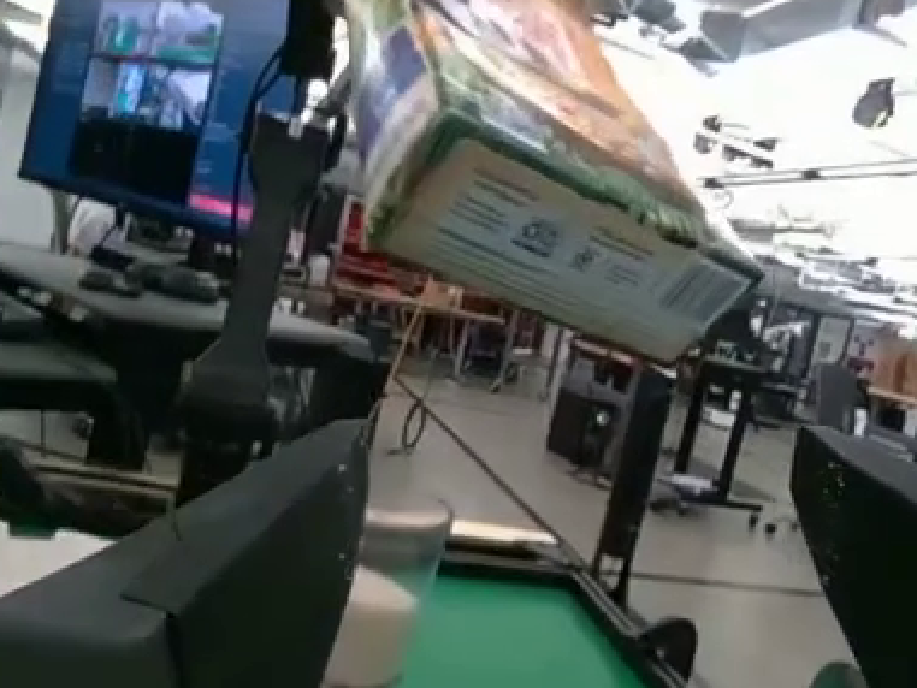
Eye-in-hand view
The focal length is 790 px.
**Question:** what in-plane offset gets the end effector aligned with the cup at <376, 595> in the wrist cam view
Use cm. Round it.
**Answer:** Left 9 cm; down 25 cm

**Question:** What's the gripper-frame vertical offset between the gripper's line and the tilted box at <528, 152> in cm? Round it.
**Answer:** Up 2 cm

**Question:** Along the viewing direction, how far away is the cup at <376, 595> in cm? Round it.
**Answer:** 45 cm

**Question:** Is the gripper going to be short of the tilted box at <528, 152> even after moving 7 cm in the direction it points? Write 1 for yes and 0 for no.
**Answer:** 1

